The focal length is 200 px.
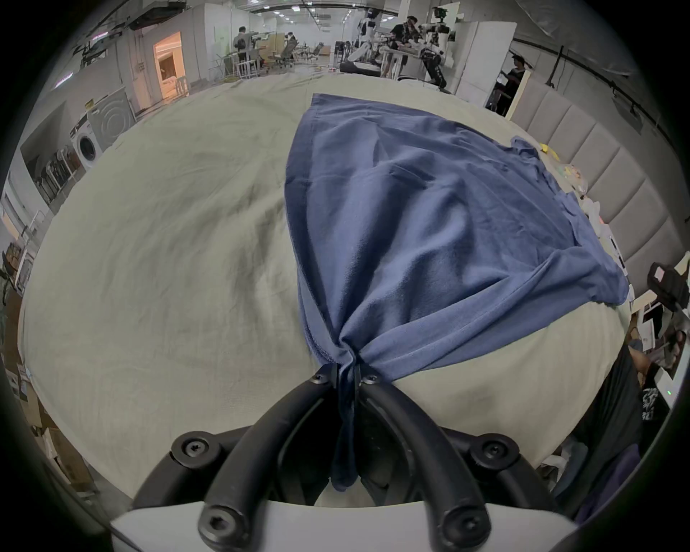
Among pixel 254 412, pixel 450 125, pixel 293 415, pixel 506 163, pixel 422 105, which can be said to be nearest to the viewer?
pixel 293 415

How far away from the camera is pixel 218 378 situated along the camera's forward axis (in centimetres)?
9.5

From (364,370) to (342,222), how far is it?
0.323 feet

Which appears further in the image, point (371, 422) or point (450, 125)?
point (450, 125)

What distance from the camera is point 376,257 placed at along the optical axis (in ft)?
0.44

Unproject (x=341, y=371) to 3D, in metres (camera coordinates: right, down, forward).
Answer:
(-0.002, 0.048, 0.097)

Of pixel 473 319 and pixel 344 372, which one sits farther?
pixel 473 319

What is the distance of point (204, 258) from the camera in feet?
0.38

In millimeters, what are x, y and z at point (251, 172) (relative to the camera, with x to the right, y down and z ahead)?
(-85, -94, 157)

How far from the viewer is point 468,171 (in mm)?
190

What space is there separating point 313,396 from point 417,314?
7.9 centimetres

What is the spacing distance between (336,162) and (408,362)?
177mm

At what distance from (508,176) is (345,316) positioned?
1.006 ft

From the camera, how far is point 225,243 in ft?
0.40

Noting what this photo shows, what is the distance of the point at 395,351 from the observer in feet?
0.36

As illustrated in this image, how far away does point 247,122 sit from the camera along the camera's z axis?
0.716 feet

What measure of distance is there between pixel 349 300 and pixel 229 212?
0.11 m

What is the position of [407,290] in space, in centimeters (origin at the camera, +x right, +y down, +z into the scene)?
(3.7, 0.8, 12.0)

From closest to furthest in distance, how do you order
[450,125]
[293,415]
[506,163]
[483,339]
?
[293,415], [483,339], [506,163], [450,125]

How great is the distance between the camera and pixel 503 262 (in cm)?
14.3

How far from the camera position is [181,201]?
13.8 cm

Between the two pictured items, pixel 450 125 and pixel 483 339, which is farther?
pixel 450 125

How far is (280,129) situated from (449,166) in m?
0.20
